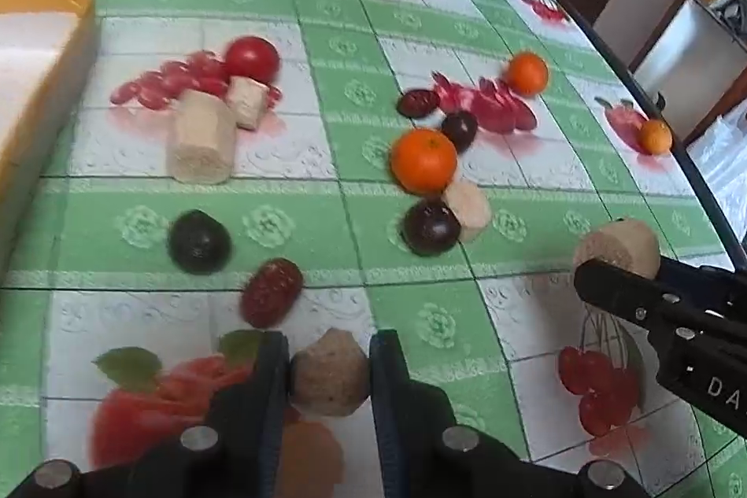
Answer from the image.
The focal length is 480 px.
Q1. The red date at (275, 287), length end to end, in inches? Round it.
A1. Roughly 1 inch

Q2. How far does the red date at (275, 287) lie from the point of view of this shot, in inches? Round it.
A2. Roughly 7 inches

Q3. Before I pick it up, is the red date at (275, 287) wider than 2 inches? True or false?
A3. False

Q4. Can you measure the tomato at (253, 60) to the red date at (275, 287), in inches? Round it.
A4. Roughly 5 inches

